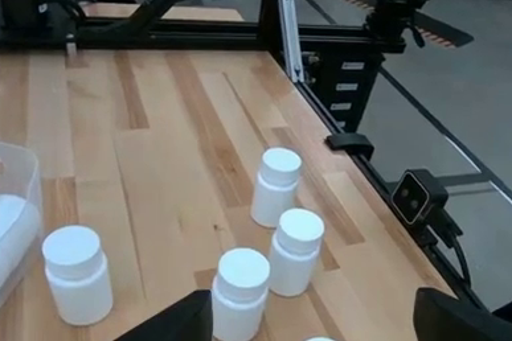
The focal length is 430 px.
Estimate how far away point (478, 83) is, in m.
3.066
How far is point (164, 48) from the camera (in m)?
0.679
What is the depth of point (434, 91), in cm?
284.5
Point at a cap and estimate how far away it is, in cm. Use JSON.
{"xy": [300, 224], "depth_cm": 33.5}
